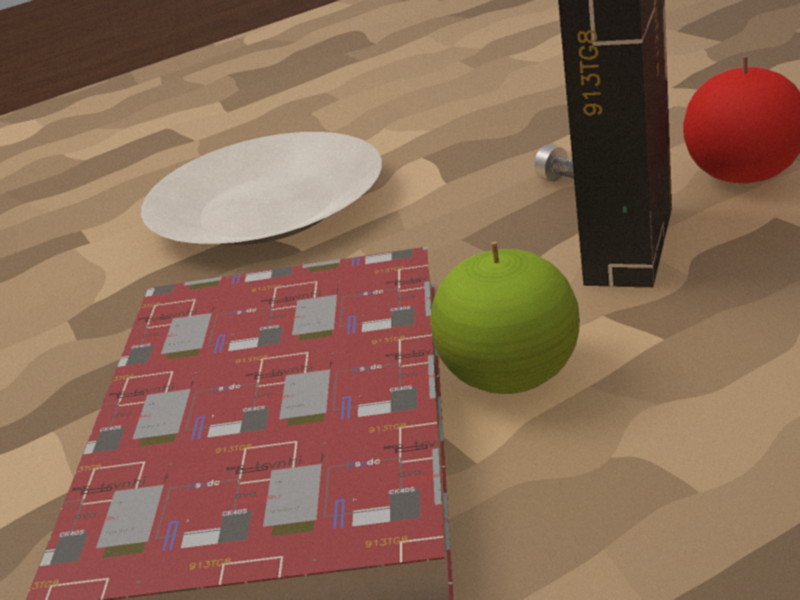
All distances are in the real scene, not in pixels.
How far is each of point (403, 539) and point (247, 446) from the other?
98 mm

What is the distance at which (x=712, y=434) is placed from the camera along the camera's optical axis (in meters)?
0.456

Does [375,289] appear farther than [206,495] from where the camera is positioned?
Yes

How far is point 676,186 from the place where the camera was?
65.6 cm

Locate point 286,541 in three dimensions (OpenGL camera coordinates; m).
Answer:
(-0.044, -0.094, -0.407)

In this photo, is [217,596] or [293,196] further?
[293,196]

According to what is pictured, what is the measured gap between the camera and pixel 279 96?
920 millimetres

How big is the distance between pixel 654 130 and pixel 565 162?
0.436 ft

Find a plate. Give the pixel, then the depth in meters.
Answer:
(261, 188), 0.749 meters

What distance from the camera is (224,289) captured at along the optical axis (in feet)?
1.923

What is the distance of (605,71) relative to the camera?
1.656 feet

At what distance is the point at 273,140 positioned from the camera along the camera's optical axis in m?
0.783

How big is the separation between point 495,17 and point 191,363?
0.602m

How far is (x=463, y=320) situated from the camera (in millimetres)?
472

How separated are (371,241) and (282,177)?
130 millimetres

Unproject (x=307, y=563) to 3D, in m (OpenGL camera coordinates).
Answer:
(-0.035, -0.099, -0.395)

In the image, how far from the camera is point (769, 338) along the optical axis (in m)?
0.508

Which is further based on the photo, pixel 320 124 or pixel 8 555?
pixel 320 124
